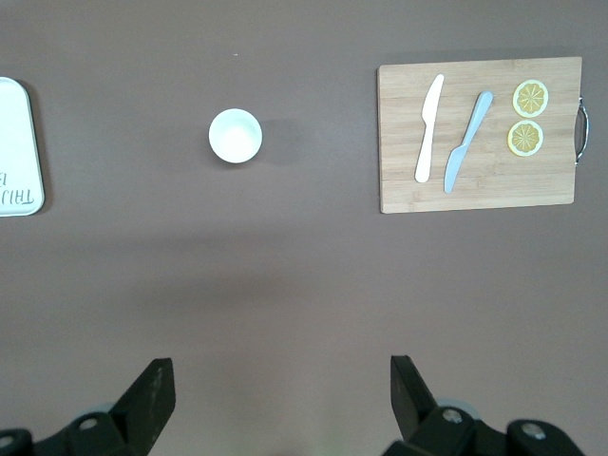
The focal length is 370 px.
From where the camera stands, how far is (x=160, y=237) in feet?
2.054

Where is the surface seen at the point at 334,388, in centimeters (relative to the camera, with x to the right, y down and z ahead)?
(5.2, 29.0, 67.0)

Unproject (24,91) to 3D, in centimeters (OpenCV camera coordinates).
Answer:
(-45.2, -22.1, 58.3)

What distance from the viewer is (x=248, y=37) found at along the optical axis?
0.583 metres

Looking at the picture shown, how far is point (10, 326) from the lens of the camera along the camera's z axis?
0.644m

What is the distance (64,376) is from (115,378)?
9.2cm

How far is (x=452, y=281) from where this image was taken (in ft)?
2.113

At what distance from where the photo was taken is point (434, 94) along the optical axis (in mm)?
584

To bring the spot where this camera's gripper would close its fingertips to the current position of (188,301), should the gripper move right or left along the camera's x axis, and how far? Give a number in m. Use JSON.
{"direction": "left", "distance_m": 0.195}

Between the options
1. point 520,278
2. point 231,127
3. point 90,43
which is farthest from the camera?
point 520,278

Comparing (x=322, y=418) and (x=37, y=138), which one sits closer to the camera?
(x=37, y=138)

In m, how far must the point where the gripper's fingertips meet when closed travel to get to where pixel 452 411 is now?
0.080

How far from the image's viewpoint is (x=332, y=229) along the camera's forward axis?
2.061ft

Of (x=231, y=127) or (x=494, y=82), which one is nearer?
(x=231, y=127)

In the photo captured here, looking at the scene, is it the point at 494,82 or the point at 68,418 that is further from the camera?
the point at 68,418

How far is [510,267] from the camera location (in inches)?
25.26

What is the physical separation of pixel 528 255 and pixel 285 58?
53.3 cm

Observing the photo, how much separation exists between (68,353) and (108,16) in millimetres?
576

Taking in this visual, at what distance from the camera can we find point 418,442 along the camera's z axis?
0.092m

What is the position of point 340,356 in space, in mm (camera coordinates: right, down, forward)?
(62, 229, 661)

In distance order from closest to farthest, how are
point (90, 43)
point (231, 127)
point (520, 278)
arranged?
point (231, 127) → point (90, 43) → point (520, 278)

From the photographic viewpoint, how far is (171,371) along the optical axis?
0.159 metres

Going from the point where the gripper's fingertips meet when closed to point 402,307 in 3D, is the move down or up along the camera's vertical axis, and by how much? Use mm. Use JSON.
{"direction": "down", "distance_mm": 78}

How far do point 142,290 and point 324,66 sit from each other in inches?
19.14

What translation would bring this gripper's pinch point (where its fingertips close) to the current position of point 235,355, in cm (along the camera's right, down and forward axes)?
(-11.7, 16.7, 49.4)

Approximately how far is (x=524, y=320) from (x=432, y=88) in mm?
440

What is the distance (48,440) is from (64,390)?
2.313 ft
